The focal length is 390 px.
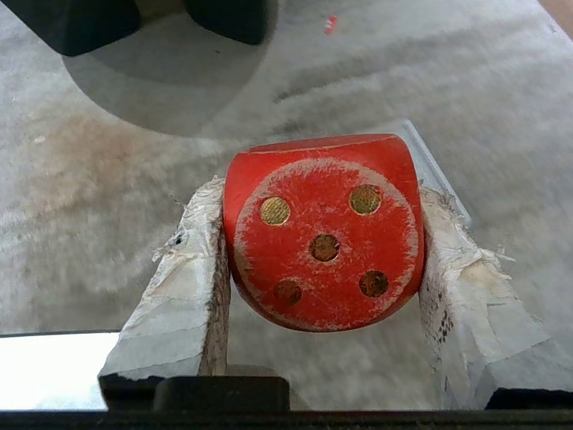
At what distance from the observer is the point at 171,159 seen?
0.852 metres

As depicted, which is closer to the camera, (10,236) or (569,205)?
(569,205)

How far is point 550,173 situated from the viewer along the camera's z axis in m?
0.750

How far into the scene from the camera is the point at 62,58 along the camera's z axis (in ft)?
3.387

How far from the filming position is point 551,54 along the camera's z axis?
88.0 cm

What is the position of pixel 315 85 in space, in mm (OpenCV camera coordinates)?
(67, -300, 899)

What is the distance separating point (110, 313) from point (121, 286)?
0.172 ft

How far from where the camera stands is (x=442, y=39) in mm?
926

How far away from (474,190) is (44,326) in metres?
0.864

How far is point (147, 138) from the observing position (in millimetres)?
883

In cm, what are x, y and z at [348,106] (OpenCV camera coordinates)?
(13.9, -24.2, 86.4)

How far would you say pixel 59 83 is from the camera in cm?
99.1

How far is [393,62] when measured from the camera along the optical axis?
2.982ft

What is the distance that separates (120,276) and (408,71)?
2.523 feet

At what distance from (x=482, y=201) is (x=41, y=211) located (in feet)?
2.990

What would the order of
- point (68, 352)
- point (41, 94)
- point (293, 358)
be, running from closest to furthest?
point (68, 352)
point (293, 358)
point (41, 94)

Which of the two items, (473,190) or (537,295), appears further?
(473,190)

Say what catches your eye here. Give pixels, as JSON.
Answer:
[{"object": "scuffed die", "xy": [324, 239]}]
